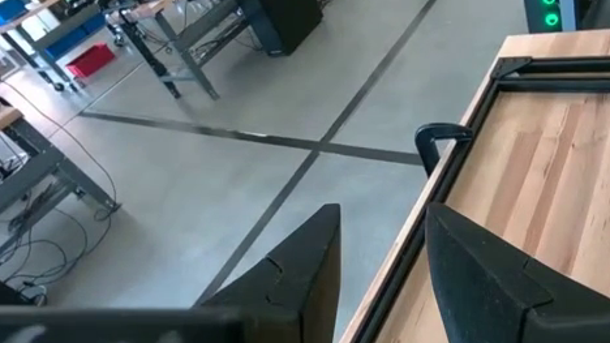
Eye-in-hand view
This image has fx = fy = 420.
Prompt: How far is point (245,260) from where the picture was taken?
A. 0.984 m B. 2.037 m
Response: B. 2.037 m

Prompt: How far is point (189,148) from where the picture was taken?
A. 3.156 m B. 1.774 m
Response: A. 3.156 m

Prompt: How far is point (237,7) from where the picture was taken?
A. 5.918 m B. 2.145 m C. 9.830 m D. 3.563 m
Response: D. 3.563 m

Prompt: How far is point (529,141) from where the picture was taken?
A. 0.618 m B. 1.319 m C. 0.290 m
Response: A. 0.618 m

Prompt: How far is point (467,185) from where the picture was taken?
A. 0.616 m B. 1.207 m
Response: A. 0.616 m

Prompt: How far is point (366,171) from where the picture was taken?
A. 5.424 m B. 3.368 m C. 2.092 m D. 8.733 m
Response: C. 2.092 m

